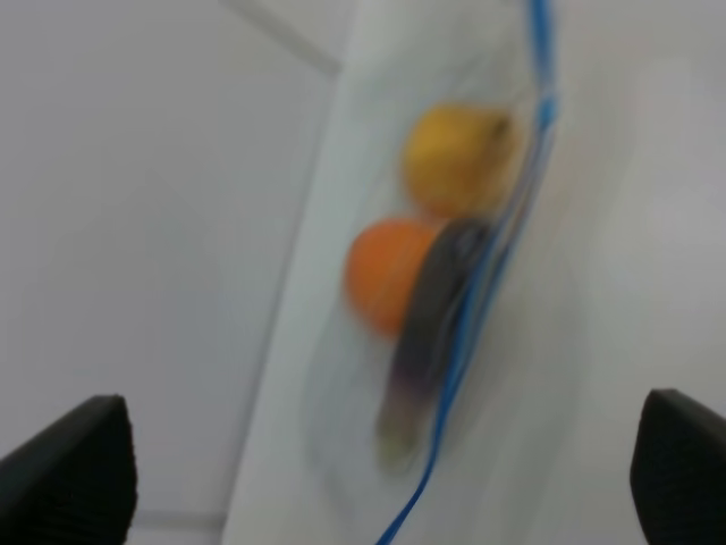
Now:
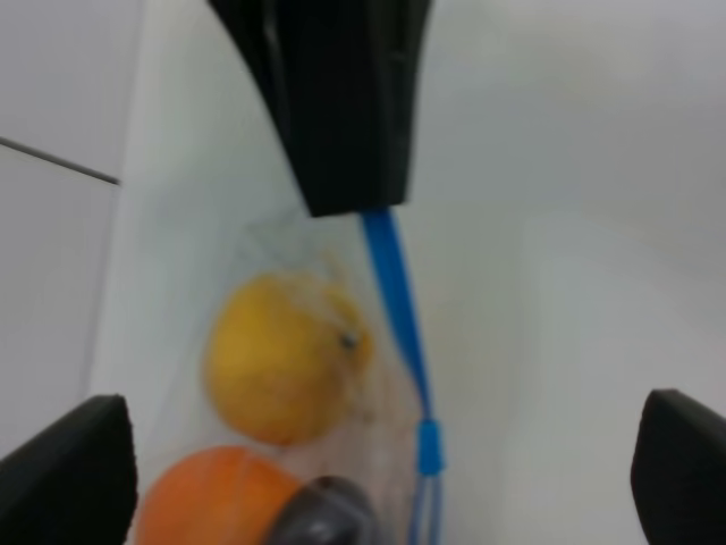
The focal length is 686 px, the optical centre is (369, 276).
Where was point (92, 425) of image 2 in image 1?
on the gripper
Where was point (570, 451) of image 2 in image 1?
[672, 228]
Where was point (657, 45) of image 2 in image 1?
out of view
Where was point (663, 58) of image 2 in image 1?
out of view
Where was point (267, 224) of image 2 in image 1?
[468, 100]
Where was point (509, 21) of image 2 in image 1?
out of view
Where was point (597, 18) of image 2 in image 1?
out of view
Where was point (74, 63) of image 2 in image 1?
out of view
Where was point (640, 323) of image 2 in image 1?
out of view
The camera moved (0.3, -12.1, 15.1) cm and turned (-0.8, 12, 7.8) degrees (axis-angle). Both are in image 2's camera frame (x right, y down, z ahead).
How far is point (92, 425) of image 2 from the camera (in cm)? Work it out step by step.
Same point in image 1: it moves with the camera, so can't triangulate
Depth ≈ 10.8 cm
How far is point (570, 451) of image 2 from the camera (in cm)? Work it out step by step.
Same point in image 1: (672, 228)
Lens distortion: small
Corrected for the turn = (672, 228) rotated by (0.8, -12, -7.8) degrees = (504, 193)
Shift in y = 193 - 451 = -258 px
Pixels from centre = 193 - 276 = -83 px
Depth = (focal length · move down - pixels from centre · move ahead) / shift = (686 · (-12.1) - (-83) · 15.1) / (-258) = (-8300.6 - (-1253.3)) / (-258) = -7047.3 / (-258) = 27.3 cm
